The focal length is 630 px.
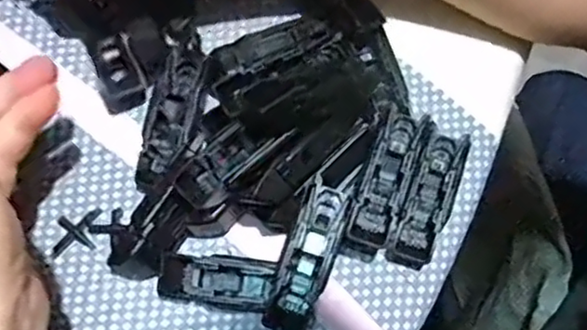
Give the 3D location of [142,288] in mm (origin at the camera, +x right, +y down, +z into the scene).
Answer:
(-66, 57, 288)

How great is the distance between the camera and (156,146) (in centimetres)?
30.3

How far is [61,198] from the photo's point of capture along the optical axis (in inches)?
12.00

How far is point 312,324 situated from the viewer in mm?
277

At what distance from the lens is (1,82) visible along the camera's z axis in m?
0.26

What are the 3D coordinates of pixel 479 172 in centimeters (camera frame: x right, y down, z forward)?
(9.1, 0.4, 29.7)

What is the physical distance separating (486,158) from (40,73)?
0.20 m

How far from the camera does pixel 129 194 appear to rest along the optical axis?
0.993 feet

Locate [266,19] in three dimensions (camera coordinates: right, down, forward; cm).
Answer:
(-1.2, -7.1, 33.0)

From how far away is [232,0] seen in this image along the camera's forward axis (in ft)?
1.11

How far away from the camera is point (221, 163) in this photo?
10.88 inches

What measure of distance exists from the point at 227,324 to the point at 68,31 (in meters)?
0.17

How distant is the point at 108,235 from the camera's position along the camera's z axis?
29.7 centimetres

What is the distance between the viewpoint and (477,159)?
299 mm

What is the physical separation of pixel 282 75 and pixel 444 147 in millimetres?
83
